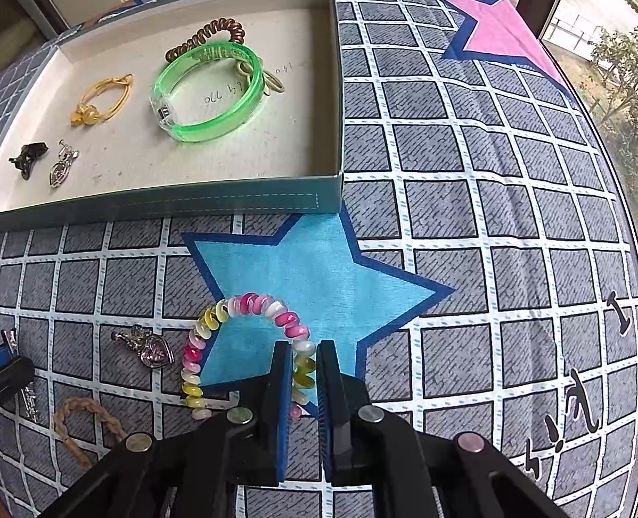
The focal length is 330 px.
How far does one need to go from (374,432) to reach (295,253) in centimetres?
10.7

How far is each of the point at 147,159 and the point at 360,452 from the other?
197 millimetres

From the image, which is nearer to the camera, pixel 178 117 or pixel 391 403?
pixel 391 403

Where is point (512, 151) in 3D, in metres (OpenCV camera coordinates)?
(0.124, -0.069, 0.175)

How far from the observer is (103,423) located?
13.7 centimetres

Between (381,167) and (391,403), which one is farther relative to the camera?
(381,167)

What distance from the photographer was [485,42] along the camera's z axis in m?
0.212

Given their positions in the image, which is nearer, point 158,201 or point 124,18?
point 158,201

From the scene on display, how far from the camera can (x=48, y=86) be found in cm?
21.3

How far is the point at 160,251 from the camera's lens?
0.166 meters

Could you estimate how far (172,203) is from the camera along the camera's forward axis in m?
0.152

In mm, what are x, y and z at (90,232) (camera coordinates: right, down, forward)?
(-145, -18, 172)

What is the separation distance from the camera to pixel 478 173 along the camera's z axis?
6.64 inches

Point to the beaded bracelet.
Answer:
[246,348]

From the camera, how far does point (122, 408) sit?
0.140 m

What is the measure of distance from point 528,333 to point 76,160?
31.3 cm

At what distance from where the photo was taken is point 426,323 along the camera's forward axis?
0.490 ft

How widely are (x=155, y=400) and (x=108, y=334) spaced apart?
0.047 metres
